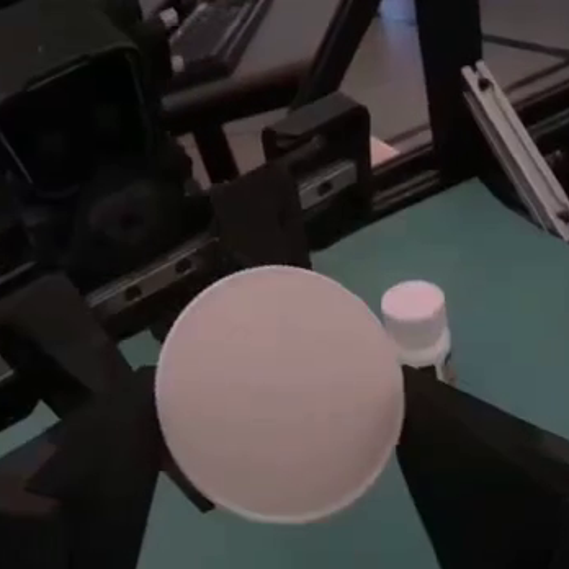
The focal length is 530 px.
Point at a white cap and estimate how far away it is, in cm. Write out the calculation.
Location: (280, 401)
Opposite edges: (279, 267), (279, 522)
Apparent size = 522 - 267 = 255 px
True size: about 4.5 cm
Depth = focal length * true size / apparent size = 530 * 4.5 / 255 = 9.4 cm
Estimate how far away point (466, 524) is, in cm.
7.7
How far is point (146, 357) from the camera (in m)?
0.418
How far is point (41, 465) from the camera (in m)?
0.065
